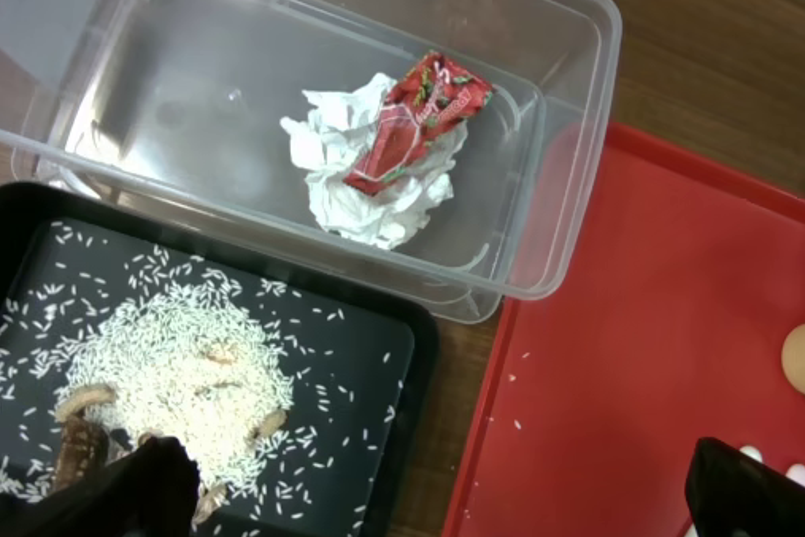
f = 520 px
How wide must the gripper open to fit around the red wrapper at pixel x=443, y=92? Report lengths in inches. approximately 1.6 in
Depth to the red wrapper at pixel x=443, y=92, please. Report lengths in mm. approximately 354 mm
